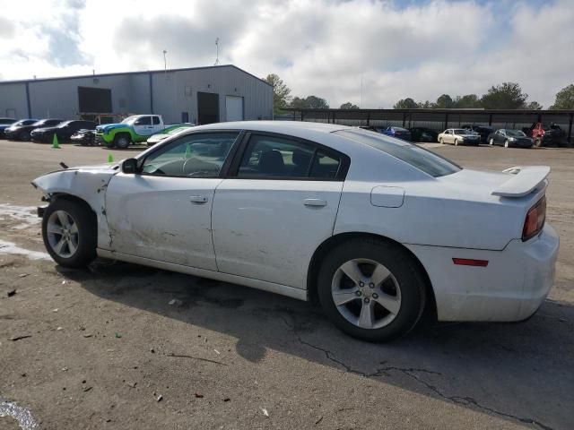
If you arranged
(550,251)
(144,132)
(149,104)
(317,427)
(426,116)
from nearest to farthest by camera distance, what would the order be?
1. (317,427)
2. (550,251)
3. (144,132)
4. (149,104)
5. (426,116)

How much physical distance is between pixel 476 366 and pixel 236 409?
163 centimetres

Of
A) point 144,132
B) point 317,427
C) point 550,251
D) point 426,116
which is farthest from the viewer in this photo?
point 426,116

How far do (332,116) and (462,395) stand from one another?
175 feet

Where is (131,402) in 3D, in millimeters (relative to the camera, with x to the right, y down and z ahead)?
(-897, 1084, 2586)

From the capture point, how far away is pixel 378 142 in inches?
144

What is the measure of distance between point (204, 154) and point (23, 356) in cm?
204

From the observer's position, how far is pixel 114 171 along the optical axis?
4328 millimetres

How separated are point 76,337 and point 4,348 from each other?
45 centimetres

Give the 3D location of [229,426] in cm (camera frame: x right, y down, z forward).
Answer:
(-31, 113, 239)

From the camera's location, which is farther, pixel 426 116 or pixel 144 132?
pixel 426 116

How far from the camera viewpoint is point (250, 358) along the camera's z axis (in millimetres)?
3074

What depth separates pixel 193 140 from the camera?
158 inches

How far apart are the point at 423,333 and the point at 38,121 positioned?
119ft

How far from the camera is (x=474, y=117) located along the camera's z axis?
50.3 meters

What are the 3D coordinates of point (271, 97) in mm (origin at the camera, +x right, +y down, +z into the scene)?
(-1791, -13455, 51156)

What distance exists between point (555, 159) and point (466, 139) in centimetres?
1521

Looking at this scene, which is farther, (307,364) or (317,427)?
(307,364)

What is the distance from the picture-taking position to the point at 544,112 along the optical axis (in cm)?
4350

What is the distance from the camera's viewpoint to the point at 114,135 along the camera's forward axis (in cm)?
2564

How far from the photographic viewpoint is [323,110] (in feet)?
178

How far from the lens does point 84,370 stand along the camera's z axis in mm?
2883

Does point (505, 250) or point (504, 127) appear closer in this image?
point (505, 250)
